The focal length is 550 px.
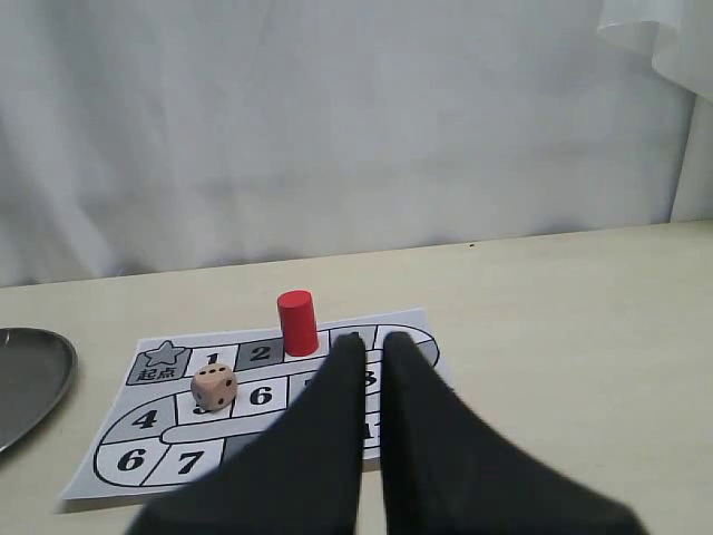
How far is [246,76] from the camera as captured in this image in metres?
0.633

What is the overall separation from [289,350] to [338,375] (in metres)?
0.446

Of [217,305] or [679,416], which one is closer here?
[679,416]

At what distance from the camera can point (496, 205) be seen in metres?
0.713

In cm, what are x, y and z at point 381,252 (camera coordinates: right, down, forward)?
(3.5, 0.9, 72.9)

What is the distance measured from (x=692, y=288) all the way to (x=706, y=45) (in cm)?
26.7

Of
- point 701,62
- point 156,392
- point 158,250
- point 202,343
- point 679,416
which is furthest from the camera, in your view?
point 158,250

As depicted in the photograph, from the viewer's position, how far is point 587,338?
506mm

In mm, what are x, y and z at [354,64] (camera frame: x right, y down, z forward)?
(0, -207, 629)

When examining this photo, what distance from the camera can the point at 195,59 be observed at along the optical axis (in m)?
0.624

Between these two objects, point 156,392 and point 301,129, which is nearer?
point 156,392

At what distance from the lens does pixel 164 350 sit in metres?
0.559

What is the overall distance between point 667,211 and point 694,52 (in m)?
0.204

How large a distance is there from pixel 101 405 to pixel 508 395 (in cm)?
35.0

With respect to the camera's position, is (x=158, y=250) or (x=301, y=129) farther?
(x=158, y=250)

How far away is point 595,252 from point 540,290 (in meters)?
0.123

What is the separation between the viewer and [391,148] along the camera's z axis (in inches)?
26.61

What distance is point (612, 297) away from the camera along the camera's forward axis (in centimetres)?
56.9

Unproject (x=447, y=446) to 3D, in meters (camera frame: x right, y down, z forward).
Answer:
(0.012, 0.026, 0.072)

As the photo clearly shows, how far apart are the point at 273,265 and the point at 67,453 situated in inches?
13.48

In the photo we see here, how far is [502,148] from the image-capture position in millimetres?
679

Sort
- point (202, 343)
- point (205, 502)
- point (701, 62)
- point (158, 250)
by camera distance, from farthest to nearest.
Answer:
point (158, 250), point (701, 62), point (202, 343), point (205, 502)

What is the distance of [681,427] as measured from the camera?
395 mm
